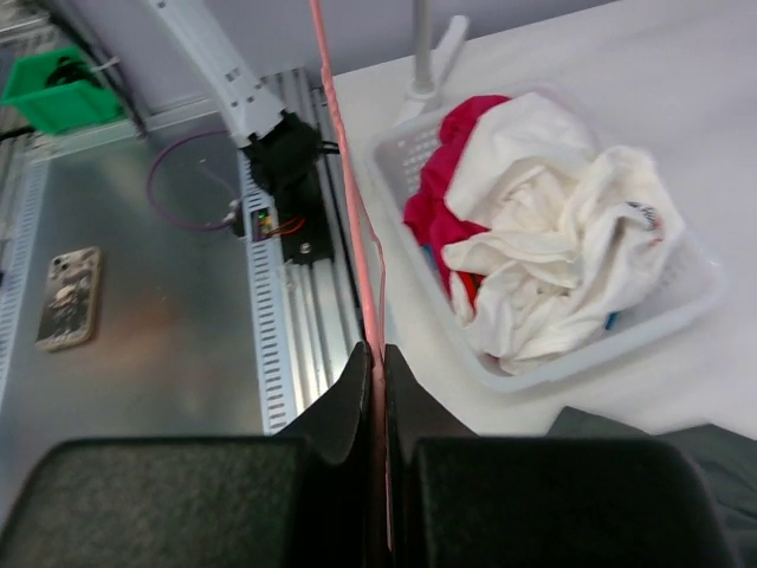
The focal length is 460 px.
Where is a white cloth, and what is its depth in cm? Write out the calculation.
Pixel: (584, 224)
Edge pixels: (447, 192), (643, 298)
Size in pixels = sqrt((643 - 447)^2 + (298 - 192)^2) = 223 px
Actual size: about 20.4 cm
Distance from the camera = focal length * actual size / size in pixels = 460 * 20.4 / 223 = 42.1 cm
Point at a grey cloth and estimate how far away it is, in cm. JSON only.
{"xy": [724, 454], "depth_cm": 41.9}
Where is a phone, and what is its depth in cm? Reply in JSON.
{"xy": [66, 324], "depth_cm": 61.0}
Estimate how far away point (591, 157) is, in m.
0.452
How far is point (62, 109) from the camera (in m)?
0.792
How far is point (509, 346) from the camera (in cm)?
42.6
